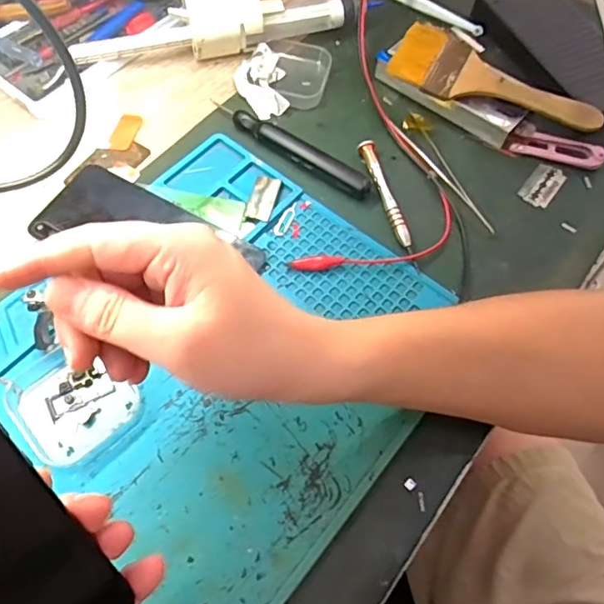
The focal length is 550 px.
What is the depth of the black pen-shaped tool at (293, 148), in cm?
42.6
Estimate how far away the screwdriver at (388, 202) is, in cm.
40.4
